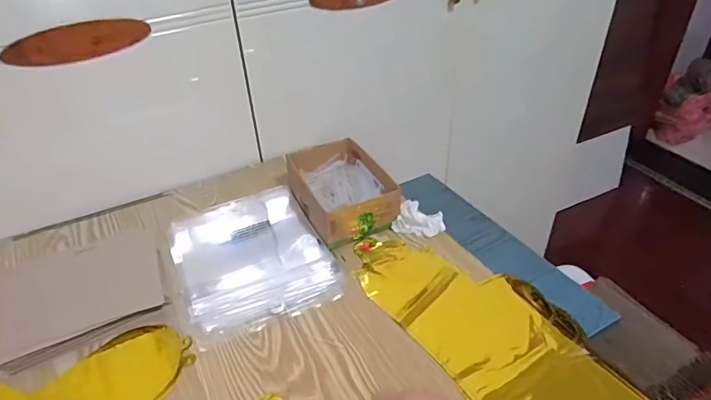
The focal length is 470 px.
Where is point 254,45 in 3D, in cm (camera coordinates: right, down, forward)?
(-17.8, -27.2, 83.2)

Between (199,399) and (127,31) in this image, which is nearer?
(199,399)

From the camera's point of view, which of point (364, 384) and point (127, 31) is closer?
point (364, 384)

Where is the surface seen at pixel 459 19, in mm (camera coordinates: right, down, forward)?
(231, -400, 1057)

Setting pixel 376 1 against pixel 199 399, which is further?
pixel 376 1

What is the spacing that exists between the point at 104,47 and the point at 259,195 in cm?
32.8

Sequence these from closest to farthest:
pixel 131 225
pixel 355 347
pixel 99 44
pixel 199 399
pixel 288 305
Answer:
pixel 199 399 → pixel 355 347 → pixel 288 305 → pixel 99 44 → pixel 131 225

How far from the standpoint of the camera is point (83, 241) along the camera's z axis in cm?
74.6

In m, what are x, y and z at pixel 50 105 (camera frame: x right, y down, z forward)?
(-0.498, -0.154, 0.759)

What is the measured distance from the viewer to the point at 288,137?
3.076 ft

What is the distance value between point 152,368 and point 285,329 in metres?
0.161

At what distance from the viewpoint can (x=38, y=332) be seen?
592 mm

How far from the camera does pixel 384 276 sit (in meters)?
0.659

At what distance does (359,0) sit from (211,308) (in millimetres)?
595

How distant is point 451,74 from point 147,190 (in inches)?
29.25

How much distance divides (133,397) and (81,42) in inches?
19.84

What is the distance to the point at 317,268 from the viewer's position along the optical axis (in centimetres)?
67.3

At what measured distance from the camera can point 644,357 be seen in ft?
2.667

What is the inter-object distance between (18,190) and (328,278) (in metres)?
0.543

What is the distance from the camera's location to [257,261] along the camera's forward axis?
69.1 centimetres

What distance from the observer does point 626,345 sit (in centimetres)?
82.4

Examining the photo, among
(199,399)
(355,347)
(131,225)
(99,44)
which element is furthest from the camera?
(131,225)

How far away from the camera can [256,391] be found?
20.51 inches
